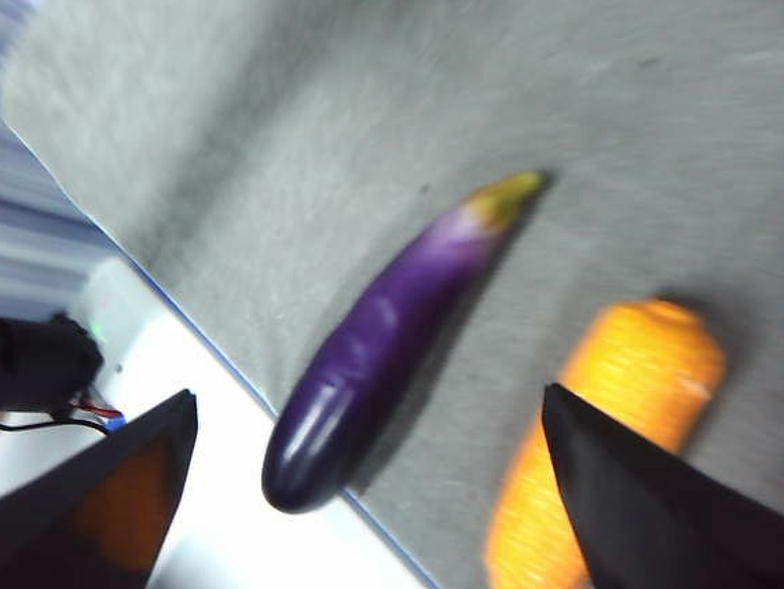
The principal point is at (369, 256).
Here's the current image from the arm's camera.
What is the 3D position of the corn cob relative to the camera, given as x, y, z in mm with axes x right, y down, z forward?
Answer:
99, 43, 225
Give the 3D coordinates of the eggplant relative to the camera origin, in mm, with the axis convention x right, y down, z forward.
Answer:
8, 43, 286
